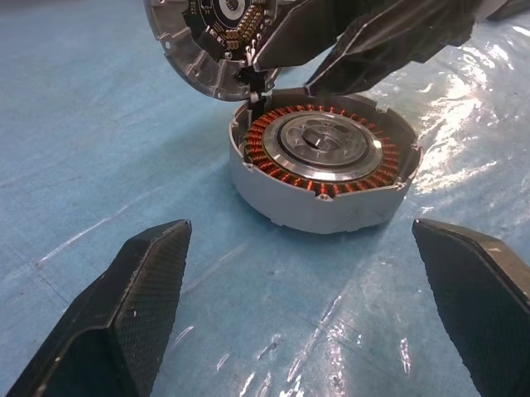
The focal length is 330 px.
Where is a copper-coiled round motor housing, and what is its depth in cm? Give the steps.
Pixel: (328, 165)
Edge pixels: (230, 152), (415, 172)
Size in pixels = √((415 - 230)² + (172 - 152)²) = 186 px
True size ≈ 8.5 cm
Depth = focal length × true size / size in pixels = 330 × 8.5 / 186 = 15.1 cm
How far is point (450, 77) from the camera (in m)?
0.302
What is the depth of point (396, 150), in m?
0.165
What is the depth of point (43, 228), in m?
0.150
